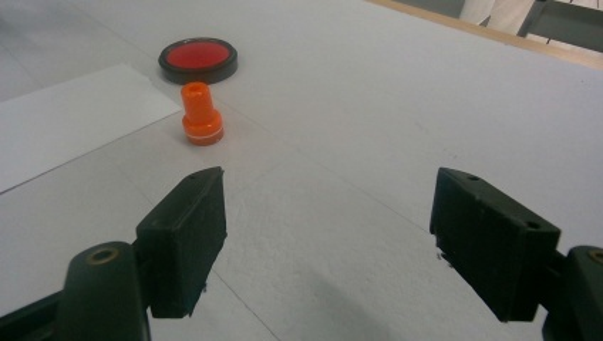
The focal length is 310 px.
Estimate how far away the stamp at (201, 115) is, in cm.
20.2
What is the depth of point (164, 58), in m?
0.272
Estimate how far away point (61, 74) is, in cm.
27.3
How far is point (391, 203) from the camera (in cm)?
18.3
